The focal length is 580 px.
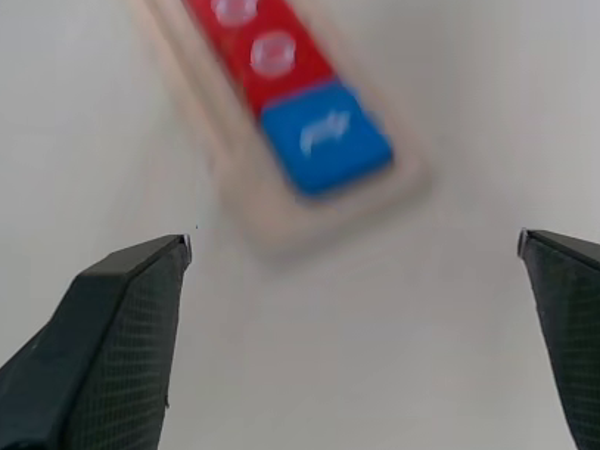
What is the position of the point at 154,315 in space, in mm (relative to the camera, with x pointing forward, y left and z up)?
(85, 21, -13)

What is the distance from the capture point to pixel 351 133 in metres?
0.186

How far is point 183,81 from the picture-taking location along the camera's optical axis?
20.9 cm

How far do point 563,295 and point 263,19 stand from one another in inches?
6.15

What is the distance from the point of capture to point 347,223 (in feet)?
0.586

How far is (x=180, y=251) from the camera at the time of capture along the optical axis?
0.104 m

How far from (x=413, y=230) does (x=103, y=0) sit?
15.5 centimetres

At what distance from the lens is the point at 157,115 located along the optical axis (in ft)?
0.675

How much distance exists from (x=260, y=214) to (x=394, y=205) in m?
0.042

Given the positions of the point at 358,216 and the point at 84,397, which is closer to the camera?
the point at 84,397

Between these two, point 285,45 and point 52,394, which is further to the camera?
point 285,45

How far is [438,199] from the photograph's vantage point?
17.9cm

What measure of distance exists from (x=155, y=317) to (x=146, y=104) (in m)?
0.139

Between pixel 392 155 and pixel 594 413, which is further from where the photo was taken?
pixel 392 155

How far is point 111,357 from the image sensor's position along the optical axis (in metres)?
0.068

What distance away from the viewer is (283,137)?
0.610ft

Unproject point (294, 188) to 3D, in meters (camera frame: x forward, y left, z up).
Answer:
(0.186, 0.002, 0.012)

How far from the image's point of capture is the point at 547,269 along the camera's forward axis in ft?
0.305

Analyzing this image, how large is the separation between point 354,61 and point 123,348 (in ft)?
0.516

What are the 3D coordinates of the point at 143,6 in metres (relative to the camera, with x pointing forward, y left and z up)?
(0.223, 0.060, 0.084)
